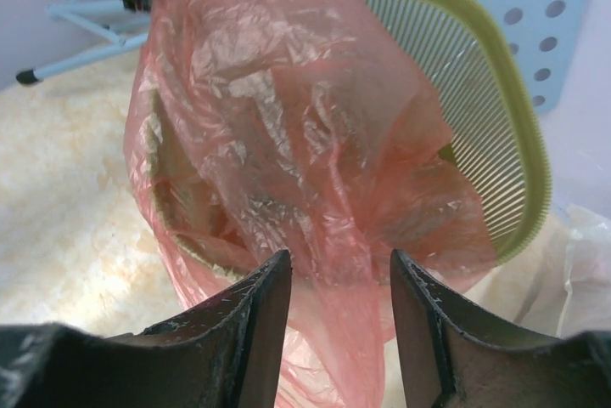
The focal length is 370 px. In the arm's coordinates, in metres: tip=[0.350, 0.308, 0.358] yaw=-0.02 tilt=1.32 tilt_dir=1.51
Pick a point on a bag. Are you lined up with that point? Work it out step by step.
Bag: pixel (312, 170)
Going straight down, the gripper lands at: (331, 276)
Error right in the picture ≈ -0.012 m
Error up in the picture ≈ 0.051 m
Picture right, in the arm's axes = (cos(yaw), sin(yaw)) = (cos(-0.02), sin(-0.02)) = (1.000, -0.020)
Picture up, in the arm's axes = (-sin(yaw), cos(yaw)) = (0.020, 1.000)
Move = error right * picture right + error up * picture up = -0.012 * (1.000, -0.020) + 0.051 * (0.020, 1.000) = (-0.011, 0.051) m
Target = tip + move = (0.350, 0.308) + (-0.011, 0.051) = (0.339, 0.359) m
Length of the move = sqrt((-0.011)^2 + 0.051^2) = 0.052 m
Lined up (within 0.02 m)? 0.052 >= 0.02, so no
